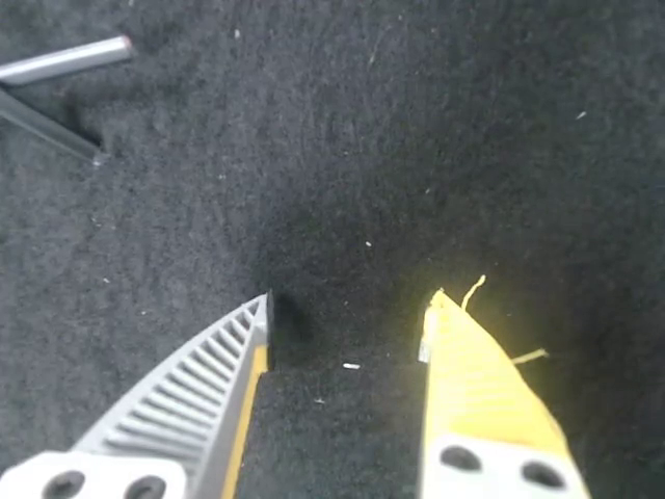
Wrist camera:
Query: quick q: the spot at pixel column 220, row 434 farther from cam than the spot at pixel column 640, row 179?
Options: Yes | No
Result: No
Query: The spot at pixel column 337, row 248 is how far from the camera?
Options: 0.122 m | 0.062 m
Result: 0.122 m
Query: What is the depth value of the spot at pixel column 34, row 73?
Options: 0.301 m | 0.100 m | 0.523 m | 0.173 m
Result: 0.100 m
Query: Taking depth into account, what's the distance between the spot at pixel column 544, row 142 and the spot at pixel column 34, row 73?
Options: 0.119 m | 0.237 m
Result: 0.119 m
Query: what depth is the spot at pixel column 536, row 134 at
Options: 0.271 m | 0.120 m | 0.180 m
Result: 0.120 m
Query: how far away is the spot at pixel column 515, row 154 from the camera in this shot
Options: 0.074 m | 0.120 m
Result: 0.120 m
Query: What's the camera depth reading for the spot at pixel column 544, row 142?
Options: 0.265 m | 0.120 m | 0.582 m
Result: 0.120 m
